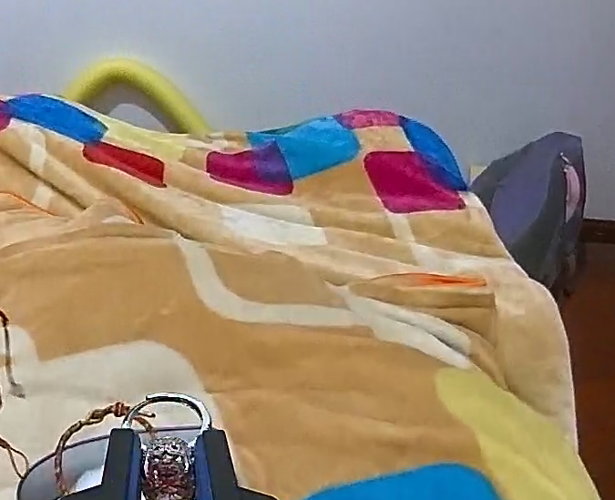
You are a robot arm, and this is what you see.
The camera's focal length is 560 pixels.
- sensor-to-spot at 434,118 distance: 1.48 meters
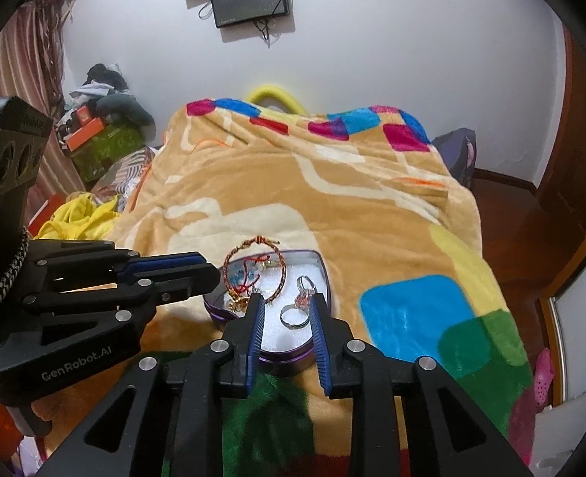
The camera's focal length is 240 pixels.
- sensor-to-spot at 160,346 distance: 0.16 meters
